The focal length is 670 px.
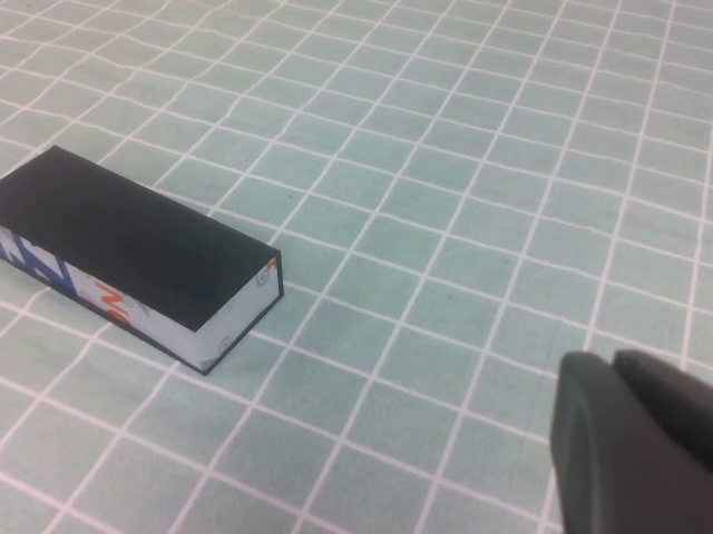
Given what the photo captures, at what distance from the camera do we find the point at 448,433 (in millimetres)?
328

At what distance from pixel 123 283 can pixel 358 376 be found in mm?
129

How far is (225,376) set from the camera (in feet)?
1.14

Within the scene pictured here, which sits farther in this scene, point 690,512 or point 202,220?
point 202,220

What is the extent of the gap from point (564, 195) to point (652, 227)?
0.190ft

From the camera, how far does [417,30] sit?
0.60m

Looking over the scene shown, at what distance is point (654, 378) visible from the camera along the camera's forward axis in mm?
104

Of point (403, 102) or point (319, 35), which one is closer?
point (403, 102)

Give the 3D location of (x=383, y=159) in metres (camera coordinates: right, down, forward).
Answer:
(0.021, -0.086, 0.475)

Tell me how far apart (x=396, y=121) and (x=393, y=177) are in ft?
0.22

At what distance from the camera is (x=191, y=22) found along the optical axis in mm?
599

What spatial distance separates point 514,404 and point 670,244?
16.5 centimetres

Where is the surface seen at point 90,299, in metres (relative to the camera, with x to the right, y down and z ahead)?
(-0.143, 0.010, 0.369)

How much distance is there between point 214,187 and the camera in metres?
0.45

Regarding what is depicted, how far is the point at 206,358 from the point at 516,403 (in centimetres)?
15.8

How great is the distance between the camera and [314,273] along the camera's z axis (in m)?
0.40

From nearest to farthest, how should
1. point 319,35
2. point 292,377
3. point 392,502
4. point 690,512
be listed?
point 690,512
point 392,502
point 292,377
point 319,35

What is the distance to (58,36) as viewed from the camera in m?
0.58

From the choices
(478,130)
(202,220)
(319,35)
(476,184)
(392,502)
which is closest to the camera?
(392,502)

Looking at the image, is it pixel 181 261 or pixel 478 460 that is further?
pixel 181 261

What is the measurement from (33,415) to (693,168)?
44.0 centimetres

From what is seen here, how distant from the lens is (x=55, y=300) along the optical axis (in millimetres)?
380

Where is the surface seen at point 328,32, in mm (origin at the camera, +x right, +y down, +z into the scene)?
(-23, -218, 595)
